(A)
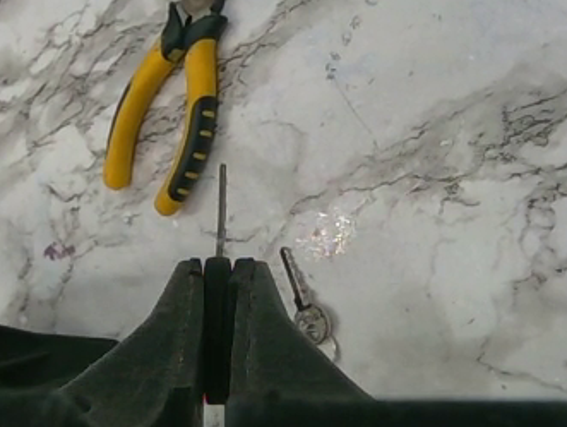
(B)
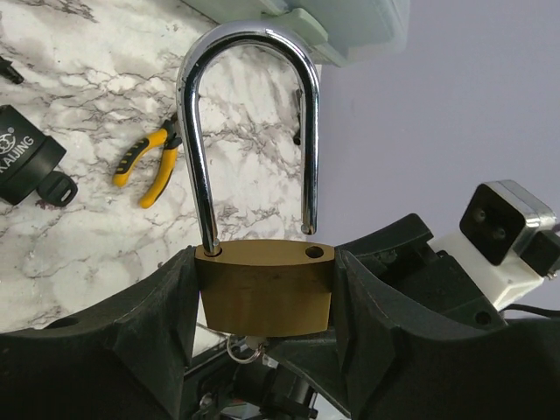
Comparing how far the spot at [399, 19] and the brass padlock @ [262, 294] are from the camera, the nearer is the brass padlock @ [262, 294].
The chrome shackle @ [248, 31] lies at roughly 10 cm from the camera.
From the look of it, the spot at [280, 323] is 14 cm from the camera.
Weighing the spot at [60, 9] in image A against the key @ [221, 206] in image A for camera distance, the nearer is the key @ [221, 206] in image A.
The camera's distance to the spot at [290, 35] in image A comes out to 30 cm.
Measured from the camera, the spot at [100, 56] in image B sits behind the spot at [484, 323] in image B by 13 cm.
